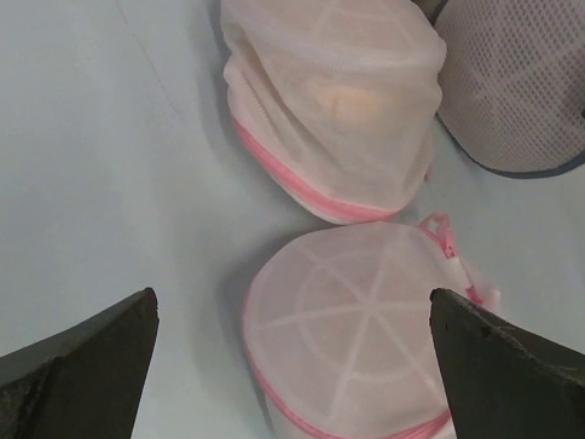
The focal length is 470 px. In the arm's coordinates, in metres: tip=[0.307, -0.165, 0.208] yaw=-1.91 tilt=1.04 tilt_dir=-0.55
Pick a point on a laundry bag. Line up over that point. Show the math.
Laundry bag: pixel (334, 65)
Spot straight below the gripper: (200, 304)
Offset right in the image ≈ 0.066 m
Offset up in the image ≈ 0.145 m
Image right, in the arm's axes = (cos(yaw), sin(yaw)) = (cos(-1.91), sin(-1.91)) = (-0.333, -0.943)
Image up, in the arm's axes = (-sin(yaw), cos(yaw)) = (0.943, -0.333)
Move = offset right · image right + offset up · image up = 0.066 · (-0.333, -0.943) + 0.145 · (0.943, -0.333) = (0.115, -0.111) m
New position = tip + move = (0.307, -0.165) + (0.115, -0.111) = (0.422, -0.276) m
Length of the move = √(0.115² + (-0.111)²) = 0.160 m
Lined up before the move (within 0.02 m)? 0.160 ≥ 0.02, so no
